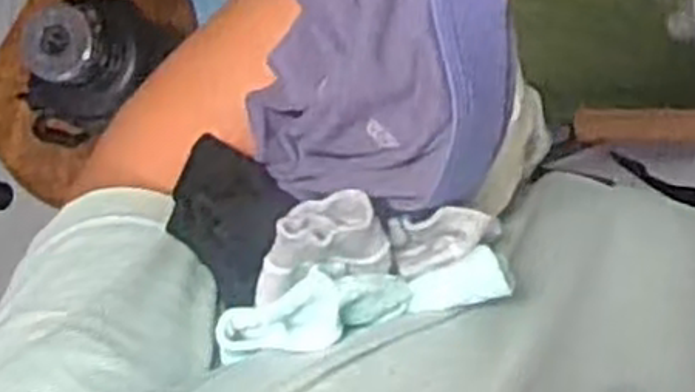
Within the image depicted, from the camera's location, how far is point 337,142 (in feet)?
1.185

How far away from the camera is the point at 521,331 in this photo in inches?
15.03

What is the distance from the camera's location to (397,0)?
335 millimetres

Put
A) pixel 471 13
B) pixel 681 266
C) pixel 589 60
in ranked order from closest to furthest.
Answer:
pixel 471 13 < pixel 681 266 < pixel 589 60

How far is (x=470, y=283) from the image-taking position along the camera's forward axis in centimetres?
37.6

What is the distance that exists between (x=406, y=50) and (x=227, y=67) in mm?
116

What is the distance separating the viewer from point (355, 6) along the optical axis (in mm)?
339

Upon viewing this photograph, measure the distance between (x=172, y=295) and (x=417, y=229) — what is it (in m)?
0.092

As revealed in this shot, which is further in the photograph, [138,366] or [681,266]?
[681,266]

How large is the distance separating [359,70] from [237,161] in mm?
85

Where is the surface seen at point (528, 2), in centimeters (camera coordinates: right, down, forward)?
(24.0, -25.6, 140.9)

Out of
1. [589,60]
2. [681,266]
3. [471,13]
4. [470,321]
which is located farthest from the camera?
[589,60]

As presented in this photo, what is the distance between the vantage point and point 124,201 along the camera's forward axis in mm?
423

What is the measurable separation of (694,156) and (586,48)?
13.35 inches

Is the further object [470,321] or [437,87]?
[470,321]

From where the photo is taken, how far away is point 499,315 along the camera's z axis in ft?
1.286

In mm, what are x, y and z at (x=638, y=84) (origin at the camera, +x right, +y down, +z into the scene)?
(397, -153, 1447)

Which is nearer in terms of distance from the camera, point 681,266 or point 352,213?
point 352,213

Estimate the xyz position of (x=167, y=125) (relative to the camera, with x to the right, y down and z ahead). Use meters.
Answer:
(-0.072, -0.028, 0.438)

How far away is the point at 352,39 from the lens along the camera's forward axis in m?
0.340

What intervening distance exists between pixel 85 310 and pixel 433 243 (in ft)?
0.408

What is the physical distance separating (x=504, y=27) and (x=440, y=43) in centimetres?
2.6

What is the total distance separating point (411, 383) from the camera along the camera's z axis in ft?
1.151
